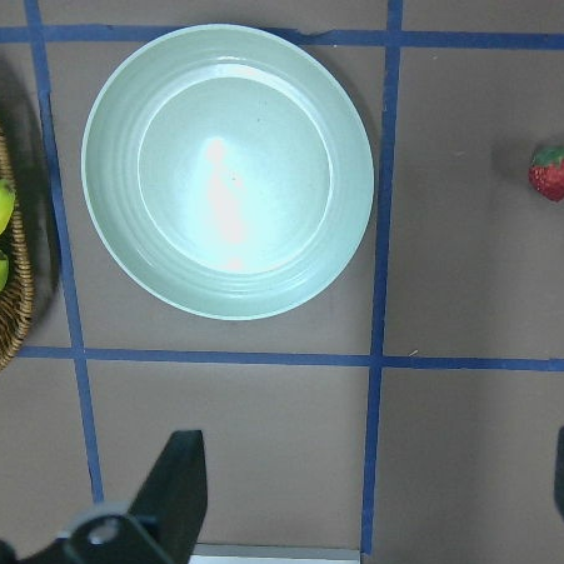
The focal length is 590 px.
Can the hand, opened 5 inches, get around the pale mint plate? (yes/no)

No.

